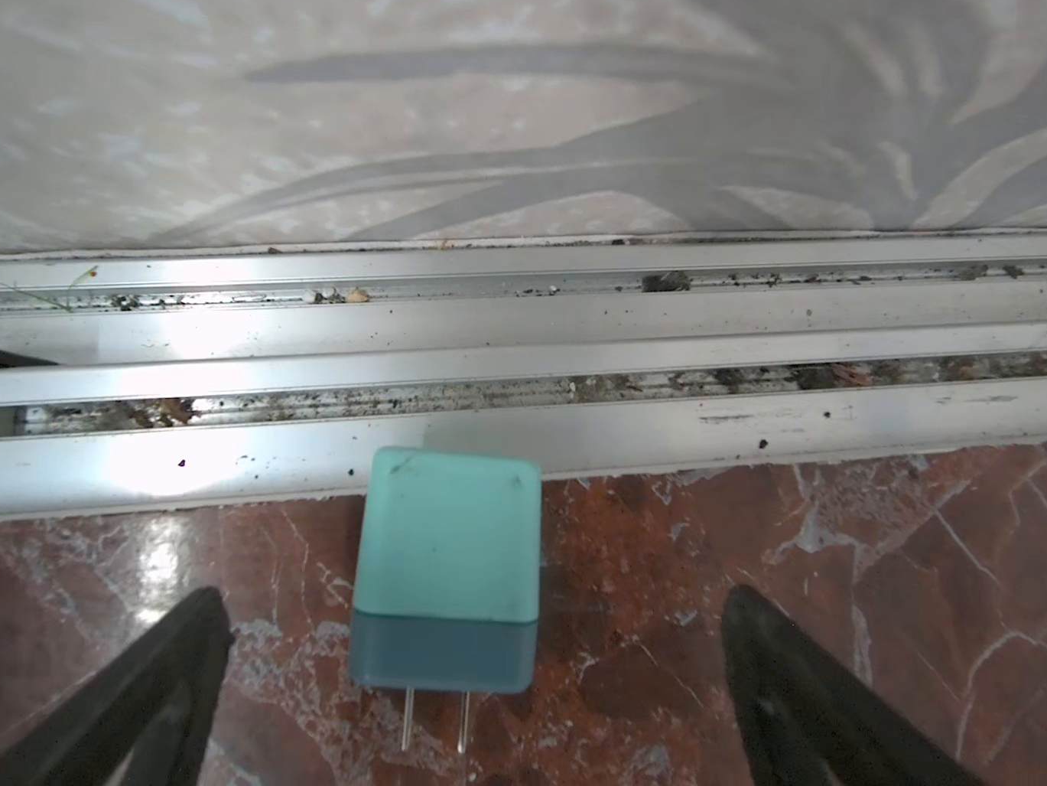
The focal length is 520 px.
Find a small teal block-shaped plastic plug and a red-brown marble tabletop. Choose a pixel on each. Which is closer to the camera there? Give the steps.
Small teal block-shaped plastic plug: pixel (447, 566), depth: about 11.4 cm
Red-brown marble tabletop: pixel (856, 624), depth: about 14.6 cm
Comparison: 11.4 < 14.6
Closer: small teal block-shaped plastic plug
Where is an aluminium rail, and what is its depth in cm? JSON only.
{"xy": [617, 344], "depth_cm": 16.7}
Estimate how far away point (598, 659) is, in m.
0.14
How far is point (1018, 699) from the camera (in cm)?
14.7
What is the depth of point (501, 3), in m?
0.10
